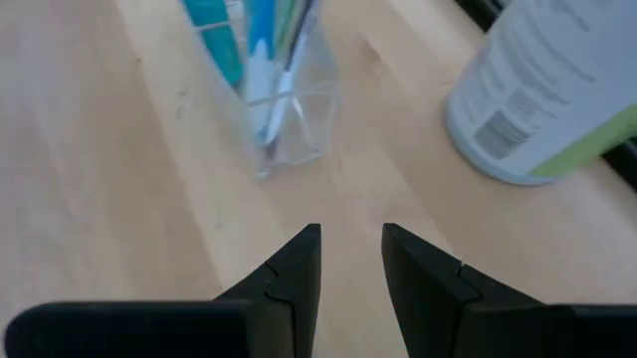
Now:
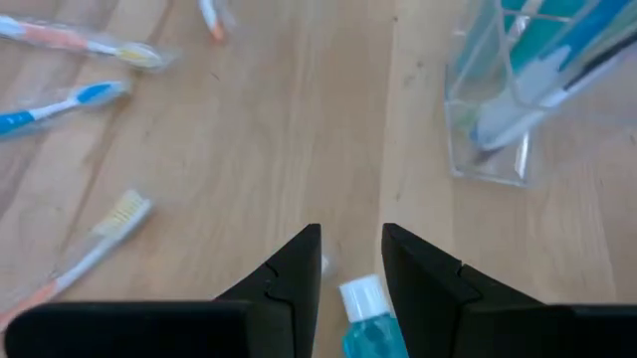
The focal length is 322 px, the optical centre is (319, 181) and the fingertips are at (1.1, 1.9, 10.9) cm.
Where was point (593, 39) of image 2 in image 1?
[275, 27]
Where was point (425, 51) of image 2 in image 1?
[182, 80]
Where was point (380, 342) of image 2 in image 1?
out of view
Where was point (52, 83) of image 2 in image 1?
out of view
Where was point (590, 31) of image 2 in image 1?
[266, 23]
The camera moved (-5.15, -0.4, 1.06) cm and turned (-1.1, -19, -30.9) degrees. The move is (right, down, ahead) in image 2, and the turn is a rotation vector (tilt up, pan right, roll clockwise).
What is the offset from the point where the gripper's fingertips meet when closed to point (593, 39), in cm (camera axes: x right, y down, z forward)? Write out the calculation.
Match in image 1: (275, 27)
Lens distortion: small
Corrected for the turn = (275, 27) rotated by (1.1, 19, 30.9) degrees = (471, 40)
Shift in x = 471 - 593 = -122 px
Pixels from centre = 471 - 319 = 152 px
Depth = (focal length · move right - pixels from centre · move ahead) / shift = (322 · (-5.15) - 152 · 1.06) / (-122) = (-1658.3 - 161.12) / (-122) = -1819.42 / (-122) = 14.9 cm
Right of the camera = (x - centre x) · depth / focal length = (593 - 319) · 14.9 / 322 = 12.7 cm
Down from the camera = (y - centre y) · depth / focal length = (39 - 181) · 14.9 / 322 = -6.6 cm
Offset = (right, down, depth) - fingertips = (12.7, -6.6, 14.9) - (1.1, 1.9, 10.9) = (11.6, -8.5, 4.0) cm
Between the fingers? no
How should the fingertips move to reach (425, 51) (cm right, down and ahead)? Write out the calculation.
Match in image 1: (182, 80)
Lens distortion: small
Corrected for the turn = (182, 80) rotated by (1.1, 19, 30.9) degrees = (359, 52)
Shift in x = 359 - 425 = -66 px
Pixels from centre = 359 - 319 = 40 px
Depth = (focal length · move right - pixels from centre · move ahead) / shift = (322 · (-5.15) - 40 · 1.06) / (-66) = (-1658.3 - 42.4) / (-66) = -1700.7 / (-66) = 25.8 cm
Right of the camera = (x - centre x) · depth / focal length = (425 - 319) · 25.8 / 322 = 8.5 cm
Down from the camera = (y - centre y) · depth / focal length = (51 - 181) · 25.8 / 322 = -10.4 cm
Offset = (right, down, depth) - fingertips = (8.5, -10.4, 25.8) - (1.1, 1.9, 10.9) = (7.4, -12.3, 14.9) cm
Between the fingers? no
